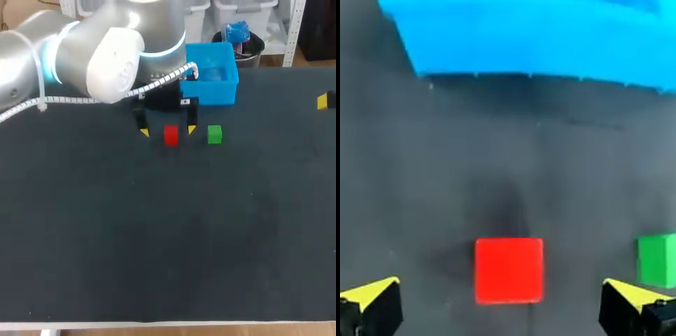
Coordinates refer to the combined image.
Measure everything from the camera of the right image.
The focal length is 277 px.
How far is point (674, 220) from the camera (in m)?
0.157
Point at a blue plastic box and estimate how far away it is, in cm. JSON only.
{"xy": [561, 7], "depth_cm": 10.5}
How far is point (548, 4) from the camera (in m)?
0.104
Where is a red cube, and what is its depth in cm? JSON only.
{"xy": [509, 271], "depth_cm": 11.5}
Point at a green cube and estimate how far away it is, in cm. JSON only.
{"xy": [671, 258], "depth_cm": 12.2}
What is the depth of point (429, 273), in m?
0.142
